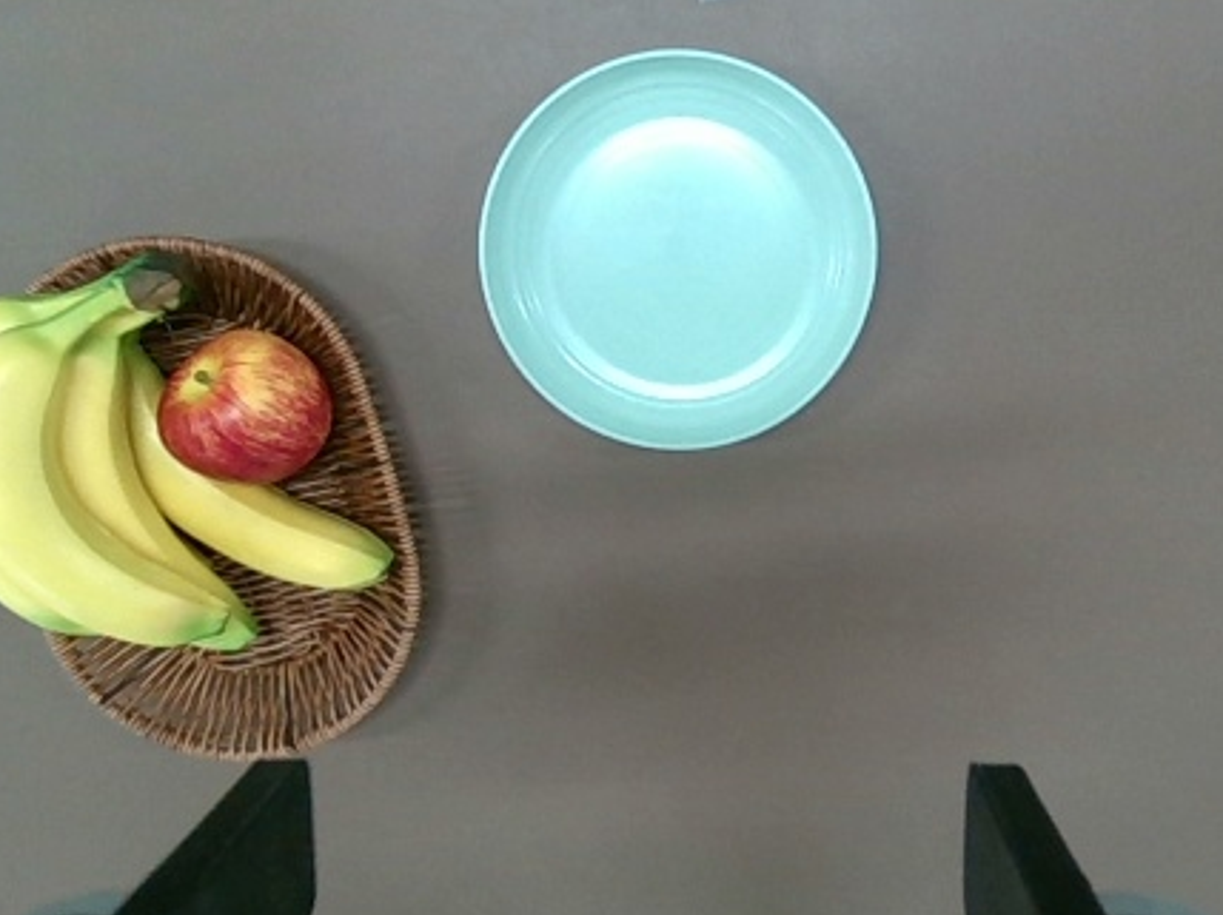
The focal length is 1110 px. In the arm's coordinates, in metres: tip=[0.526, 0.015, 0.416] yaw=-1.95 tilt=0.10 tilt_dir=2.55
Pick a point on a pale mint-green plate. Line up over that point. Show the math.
Pale mint-green plate: pixel (677, 212)
Going straight down, the gripper lands at: (709, 342)
Gap right in the picture ~ -0.015 m
Gap up in the picture ~ 0.067 m
Picture right, in the arm's axes = (cos(yaw), sin(yaw)) = (cos(-1.95), sin(-1.95)) = (-0.370, -0.929)
Picture up, in the arm's axes = (-sin(yaw), cos(yaw)) = (0.929, -0.370)
Move = gap right * picture right + gap up * picture up = -0.015 * (-0.370, -0.929) + 0.067 * (0.929, -0.370) = (0.068, -0.011) m
Goal = tip + move = (0.526, 0.015) + (0.068, -0.011) = (0.594, 0.004) m
Length of the move = sqrt(0.068**2 + (-0.011)**2) = 0.069 m
Lined up to begin with (within 0.02 m)? 0.069 >= 0.02, so no
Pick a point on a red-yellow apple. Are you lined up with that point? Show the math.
Red-yellow apple: pixel (243, 406)
Going straight down, the gripper lands at: (709, 342)
Gap right in the picture ~ -0.218 m
Gap up in the picture ~ -0.016 m
Picture right, in the arm's axes = (cos(yaw), sin(yaw)) = (cos(-1.95), sin(-1.95)) = (-0.370, -0.929)
Picture up, in the arm's axes = (-sin(yaw), cos(yaw)) = (0.929, -0.370)
Move = gap right * picture right + gap up * picture up = -0.218 * (-0.370, -0.929) + (-0.016) * (0.929, -0.370) = (0.066, 0.208) m
Goal = tip + move = (0.526, 0.015) + (0.066, 0.208) = (0.592, 0.223) m
Length of the move = sqrt(0.066**2 + 0.208**2) = 0.218 m
Lined up (within 0.02 m)? 0.218 >= 0.02, so no
